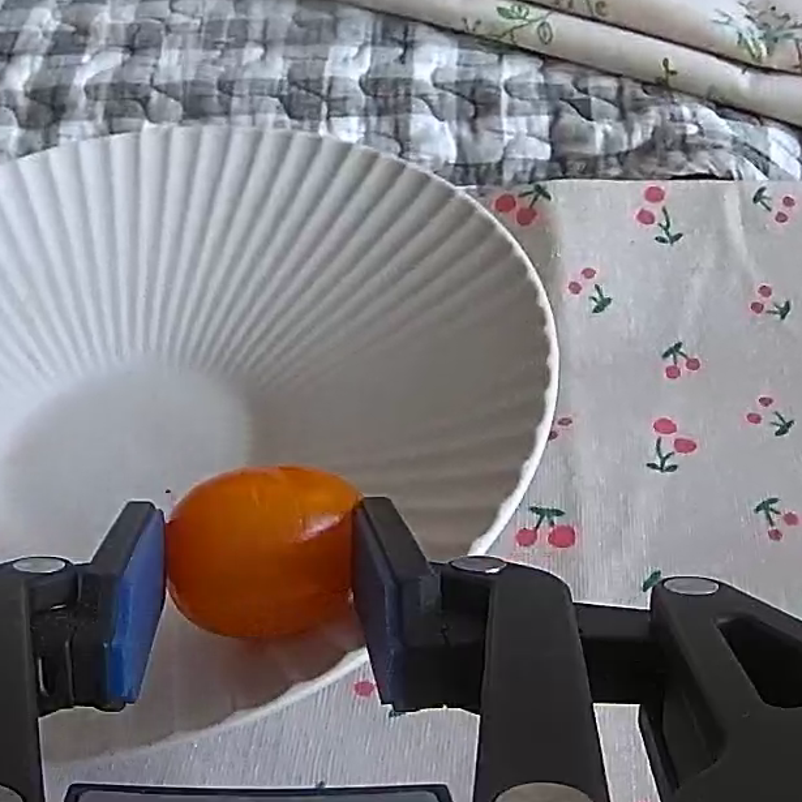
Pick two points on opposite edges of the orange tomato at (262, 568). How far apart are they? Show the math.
True span ≈ 2.4 cm
Opposite edges: (262, 468), (262, 638)
Apparent span = 638 - 468 = 170 px
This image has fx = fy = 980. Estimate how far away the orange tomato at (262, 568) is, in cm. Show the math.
Depth = focal length * true span / apparent span = 980 * 2.4 / 170 = 13.8 cm
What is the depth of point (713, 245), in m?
0.272
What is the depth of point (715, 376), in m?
0.249
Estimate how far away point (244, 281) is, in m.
0.287
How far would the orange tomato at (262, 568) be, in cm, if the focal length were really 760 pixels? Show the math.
Depth = focal length * true span / apparent span = 760 * 2.4 / 170 = 10.7 cm
